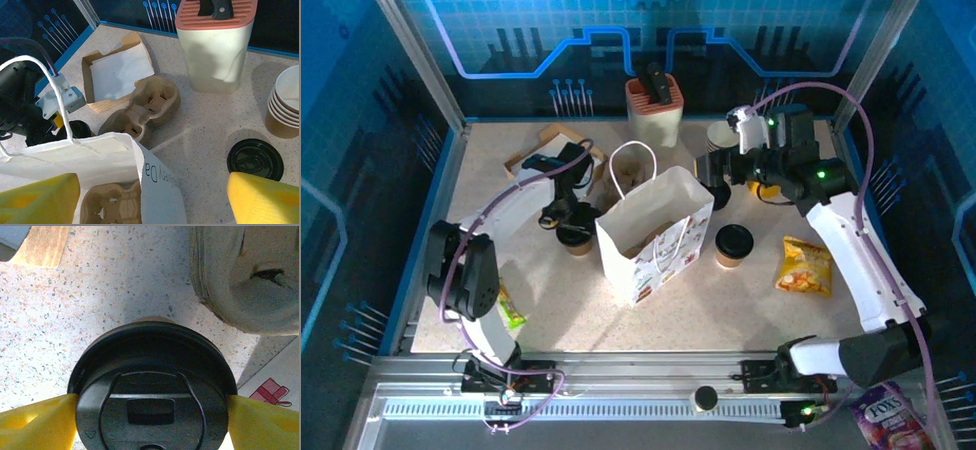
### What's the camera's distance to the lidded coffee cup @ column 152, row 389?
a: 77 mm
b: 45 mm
a

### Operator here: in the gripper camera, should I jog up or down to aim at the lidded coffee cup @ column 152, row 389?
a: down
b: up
b

